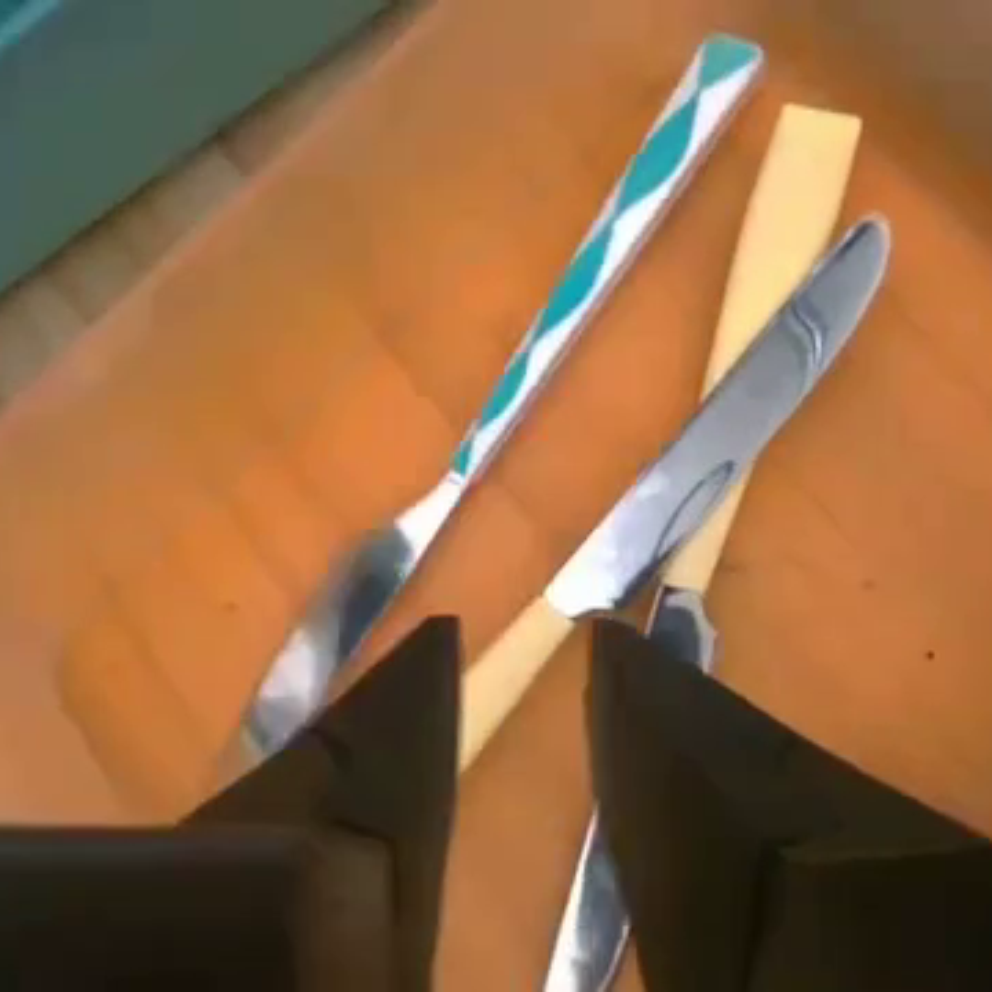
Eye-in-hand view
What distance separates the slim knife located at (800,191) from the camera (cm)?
That's 19.4 cm.
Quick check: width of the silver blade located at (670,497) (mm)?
It measures about 15 mm.
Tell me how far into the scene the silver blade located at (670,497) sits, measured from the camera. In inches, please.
It's 7.4 in away.
